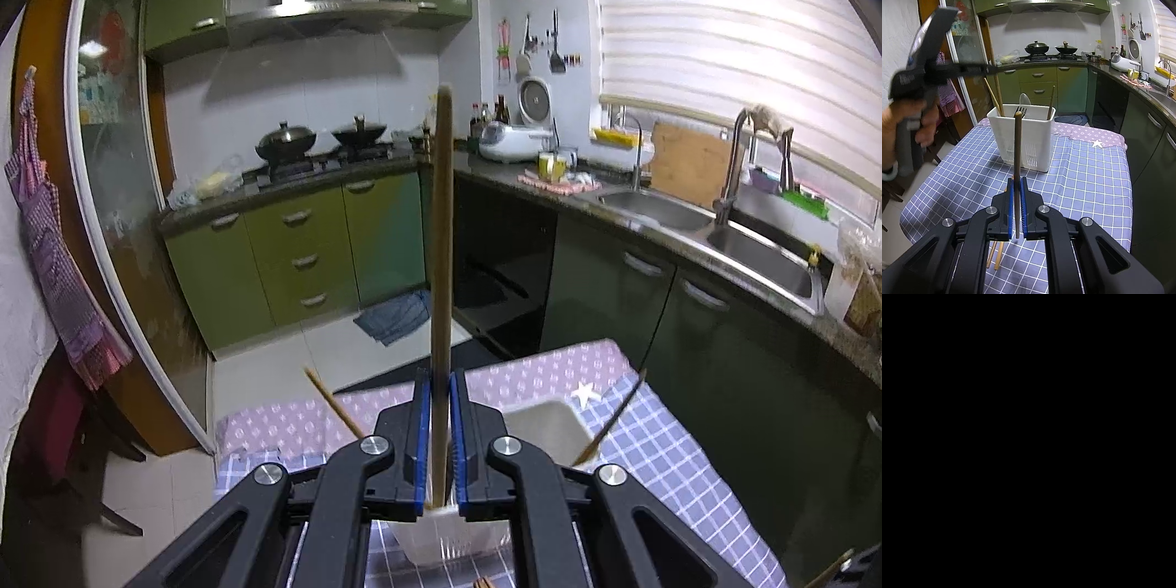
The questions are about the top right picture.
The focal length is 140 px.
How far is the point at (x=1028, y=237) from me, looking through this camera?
0.068 metres
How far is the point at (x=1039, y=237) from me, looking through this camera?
0.068 metres
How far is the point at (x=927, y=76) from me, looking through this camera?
0.096 metres
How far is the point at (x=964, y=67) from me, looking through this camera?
0.121 metres
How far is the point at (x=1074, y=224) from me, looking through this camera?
0.072 metres
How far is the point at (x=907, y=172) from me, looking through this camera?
0.127 metres
